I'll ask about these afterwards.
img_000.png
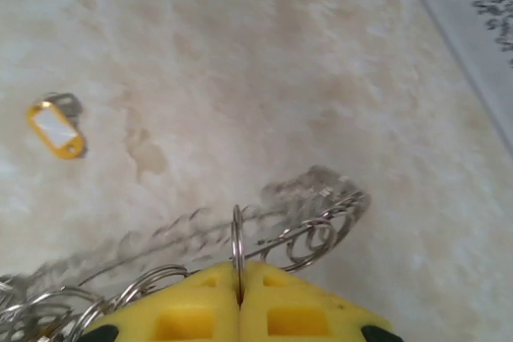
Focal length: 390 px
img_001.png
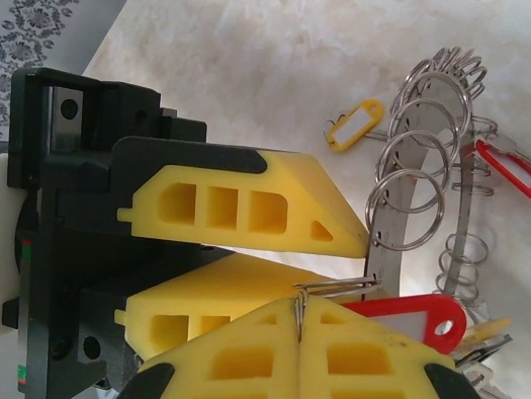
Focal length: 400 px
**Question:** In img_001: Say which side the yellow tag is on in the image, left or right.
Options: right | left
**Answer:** right

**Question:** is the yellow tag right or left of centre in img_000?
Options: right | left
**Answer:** left

